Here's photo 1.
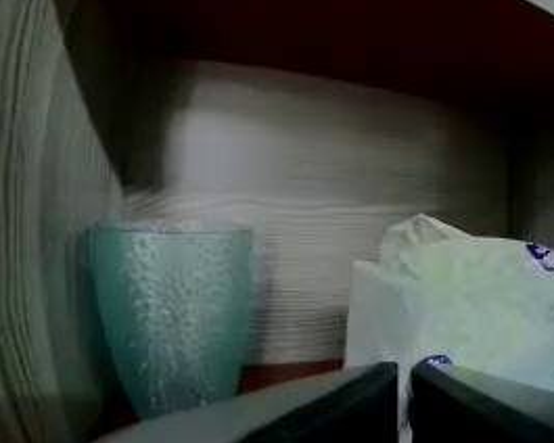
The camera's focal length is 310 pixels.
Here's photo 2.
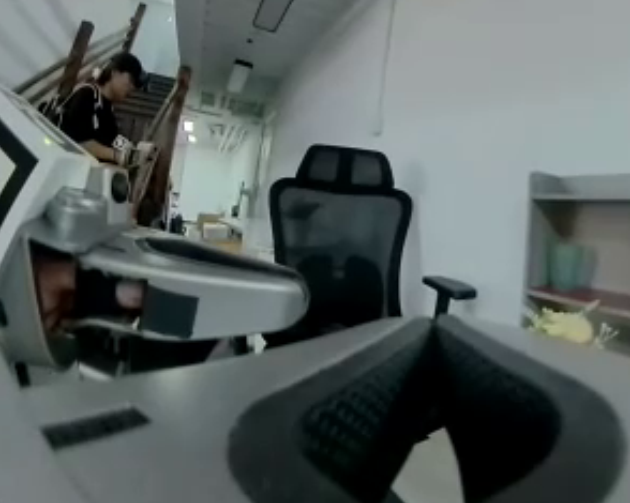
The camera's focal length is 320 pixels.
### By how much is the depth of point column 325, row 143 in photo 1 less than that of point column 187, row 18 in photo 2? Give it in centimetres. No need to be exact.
247

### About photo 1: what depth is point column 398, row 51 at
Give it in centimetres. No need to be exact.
15

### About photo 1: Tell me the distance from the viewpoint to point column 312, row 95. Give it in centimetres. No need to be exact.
21

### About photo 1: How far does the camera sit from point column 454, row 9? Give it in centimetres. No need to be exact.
10

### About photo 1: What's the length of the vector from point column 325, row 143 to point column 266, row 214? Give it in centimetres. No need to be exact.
6

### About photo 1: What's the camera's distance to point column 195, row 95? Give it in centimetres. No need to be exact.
21

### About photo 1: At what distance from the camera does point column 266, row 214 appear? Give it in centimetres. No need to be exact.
21

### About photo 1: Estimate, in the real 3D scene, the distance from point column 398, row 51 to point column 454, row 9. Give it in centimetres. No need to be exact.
5

